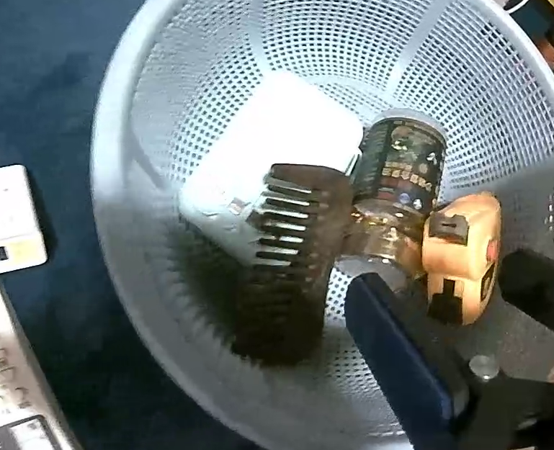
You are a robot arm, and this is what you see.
**Now find how far the dark printed can seen at (397, 166) is from the dark comb seen at (297, 246). I need it in millimetres. Answer in a sentence.**
The dark printed can seen at (397, 166) lies at a distance from the dark comb seen at (297, 246) of about 62 mm.

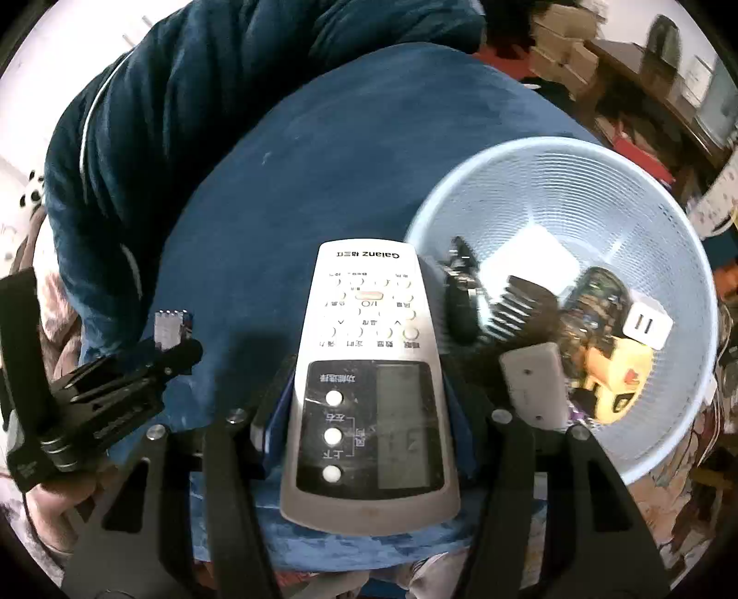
**Now find how far the black key fob seen at (461, 304) is from the black comb seen at (521, 304). I need it in millimetres. Answer in a sentence.**
The black key fob seen at (461, 304) lies at a distance from the black comb seen at (521, 304) of about 43 mm.

